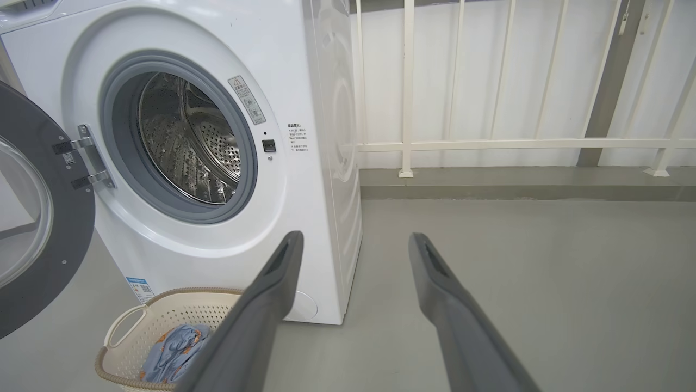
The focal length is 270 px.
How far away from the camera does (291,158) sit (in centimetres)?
46.0

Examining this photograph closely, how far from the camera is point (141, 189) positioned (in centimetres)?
56.8

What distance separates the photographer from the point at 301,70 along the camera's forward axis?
0.40 metres

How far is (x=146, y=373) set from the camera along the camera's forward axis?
51.8 cm

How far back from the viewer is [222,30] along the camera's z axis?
1.276 ft

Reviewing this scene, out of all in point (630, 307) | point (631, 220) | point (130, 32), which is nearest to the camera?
point (130, 32)

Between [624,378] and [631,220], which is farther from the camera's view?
[631,220]

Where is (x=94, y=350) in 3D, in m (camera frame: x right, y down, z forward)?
(-0.626, 0.387, 0.636)

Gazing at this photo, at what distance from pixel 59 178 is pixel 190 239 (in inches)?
10.10

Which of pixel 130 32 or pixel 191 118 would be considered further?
pixel 191 118

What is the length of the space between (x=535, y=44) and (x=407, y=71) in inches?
20.02

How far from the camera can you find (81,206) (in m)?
0.51

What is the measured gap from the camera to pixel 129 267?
2.192 ft

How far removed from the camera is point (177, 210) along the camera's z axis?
22.97 inches

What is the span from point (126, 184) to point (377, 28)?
103.0 centimetres

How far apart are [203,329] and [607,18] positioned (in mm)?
1671

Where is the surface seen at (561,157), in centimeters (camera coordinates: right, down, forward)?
(103.1, -17.9, 126.3)

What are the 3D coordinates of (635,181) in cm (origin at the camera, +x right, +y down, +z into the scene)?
(120.5, -5.6, 106.6)

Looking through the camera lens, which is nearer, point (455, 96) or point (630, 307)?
point (630, 307)

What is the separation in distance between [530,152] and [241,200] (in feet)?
4.41

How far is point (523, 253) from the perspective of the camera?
2.734 ft

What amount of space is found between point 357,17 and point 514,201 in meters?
0.99

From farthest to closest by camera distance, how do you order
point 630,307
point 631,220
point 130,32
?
1. point 631,220
2. point 630,307
3. point 130,32
